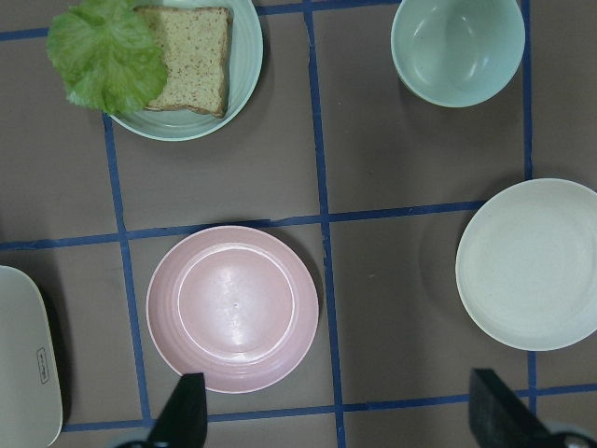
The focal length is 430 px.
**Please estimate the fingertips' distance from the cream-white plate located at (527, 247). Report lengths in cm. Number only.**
44

